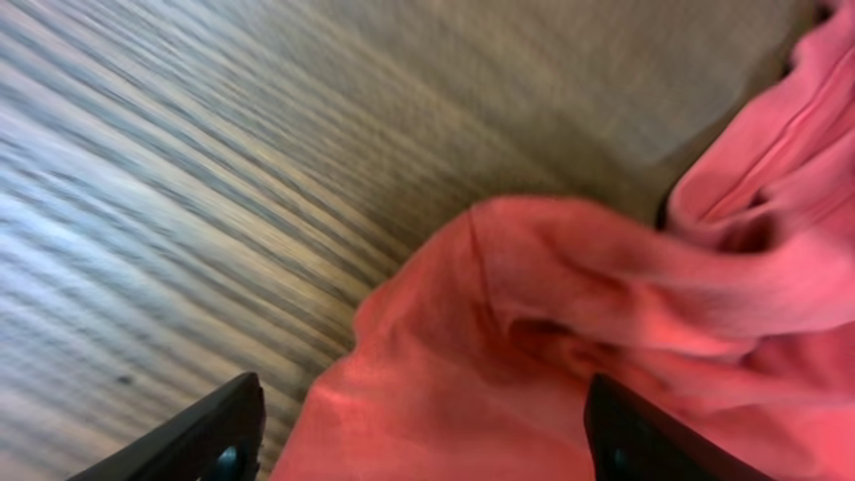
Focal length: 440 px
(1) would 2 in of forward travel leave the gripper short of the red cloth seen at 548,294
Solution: no
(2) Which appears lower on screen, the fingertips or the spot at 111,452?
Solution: the spot at 111,452
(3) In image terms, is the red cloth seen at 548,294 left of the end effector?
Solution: no
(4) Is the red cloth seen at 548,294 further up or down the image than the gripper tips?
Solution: up
